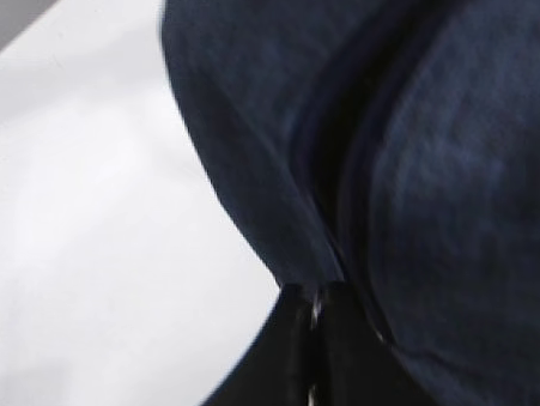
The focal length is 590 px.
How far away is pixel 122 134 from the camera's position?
46.2 cm

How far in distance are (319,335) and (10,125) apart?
0.523 meters

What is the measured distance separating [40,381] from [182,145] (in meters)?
0.173

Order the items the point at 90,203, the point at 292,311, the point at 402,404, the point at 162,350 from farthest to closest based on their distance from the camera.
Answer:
the point at 90,203 → the point at 162,350 → the point at 292,311 → the point at 402,404

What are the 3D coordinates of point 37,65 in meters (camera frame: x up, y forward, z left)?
(0.136, 0.603, 0.227)

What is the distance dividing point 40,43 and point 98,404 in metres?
0.437

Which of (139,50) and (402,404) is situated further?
(139,50)

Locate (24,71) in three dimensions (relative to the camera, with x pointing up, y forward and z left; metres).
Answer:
(0.131, 0.610, 0.242)

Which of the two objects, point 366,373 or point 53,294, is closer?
point 366,373

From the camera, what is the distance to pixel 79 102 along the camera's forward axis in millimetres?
522

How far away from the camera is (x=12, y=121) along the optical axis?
555mm

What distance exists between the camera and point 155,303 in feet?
1.132

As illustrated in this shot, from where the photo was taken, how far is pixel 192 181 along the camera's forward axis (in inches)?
15.42

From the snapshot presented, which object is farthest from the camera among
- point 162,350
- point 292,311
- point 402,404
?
point 162,350

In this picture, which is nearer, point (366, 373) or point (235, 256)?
point (366, 373)

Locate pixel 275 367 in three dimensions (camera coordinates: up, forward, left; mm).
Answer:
(-24, 86, -1)

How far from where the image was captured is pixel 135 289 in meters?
0.359

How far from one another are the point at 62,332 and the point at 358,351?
31.4 centimetres

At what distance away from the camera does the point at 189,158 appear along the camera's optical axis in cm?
40.7

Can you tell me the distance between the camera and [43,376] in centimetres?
35.2

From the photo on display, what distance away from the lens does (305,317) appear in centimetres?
10.0

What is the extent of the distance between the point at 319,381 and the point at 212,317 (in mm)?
224
